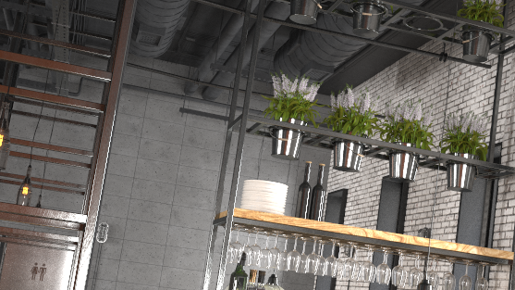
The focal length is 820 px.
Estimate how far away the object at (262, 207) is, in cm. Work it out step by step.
Endpoints: (239, 207), (285, 207)
Physical size ~ 34.7 cm
Size in the image = 285 - 239 = 46 px
Depth = focal length * physical size / size in the image = 820 * 34.7 / 46 = 618.6 cm
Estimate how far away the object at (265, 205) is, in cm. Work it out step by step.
Endpoints: (238, 206), (285, 207)
Physical size ~ 34.9 cm
Size in the image = sqrt((285 - 238)**2 + (207 - 206)**2) = 47 px
Depth = focal length * physical size / size in the image = 820 * 34.9 / 47 = 608.9 cm
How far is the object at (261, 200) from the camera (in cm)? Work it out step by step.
Endpoints: (240, 201), (286, 201)
Physical size ~ 34.1 cm
Size in the image = 286 - 240 = 46 px
Depth = focal length * physical size / size in the image = 820 * 34.1 / 46 = 607.9 cm
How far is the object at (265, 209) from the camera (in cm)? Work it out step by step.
Endpoints: (240, 207), (284, 207)
Physical size ~ 33.3 cm
Size in the image = 284 - 240 = 44 px
Depth = focal length * physical size / size in the image = 820 * 33.3 / 44 = 620.6 cm
